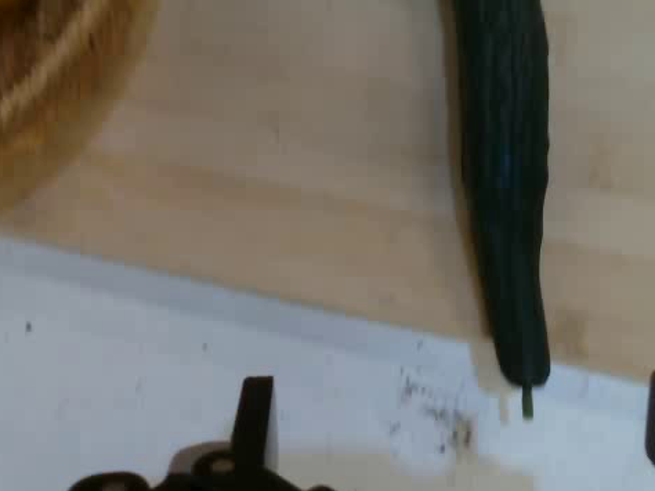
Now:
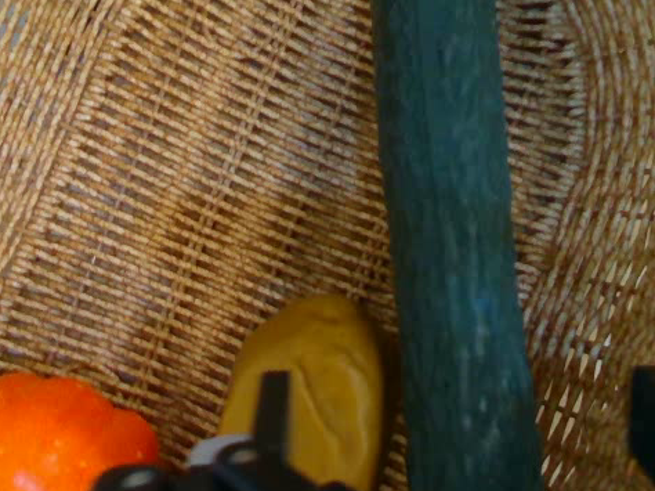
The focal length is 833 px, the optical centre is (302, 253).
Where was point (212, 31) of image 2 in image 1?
out of view
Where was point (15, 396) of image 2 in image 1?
out of view
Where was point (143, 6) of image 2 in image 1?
out of view
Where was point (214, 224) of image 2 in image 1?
out of view
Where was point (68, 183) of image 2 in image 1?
out of view
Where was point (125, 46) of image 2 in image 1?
out of view
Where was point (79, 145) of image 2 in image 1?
out of view
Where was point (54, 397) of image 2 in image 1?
out of view
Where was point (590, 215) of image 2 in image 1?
out of view
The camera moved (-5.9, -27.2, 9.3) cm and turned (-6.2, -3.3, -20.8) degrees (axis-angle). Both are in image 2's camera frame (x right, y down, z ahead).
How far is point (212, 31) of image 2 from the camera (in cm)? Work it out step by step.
Same point in image 1: out of view, so can't triangulate
Depth by eye ~ 30.8 cm
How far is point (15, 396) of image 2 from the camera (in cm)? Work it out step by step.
Same point in image 1: out of view, so can't triangulate
Depth by eye ~ 24.5 cm
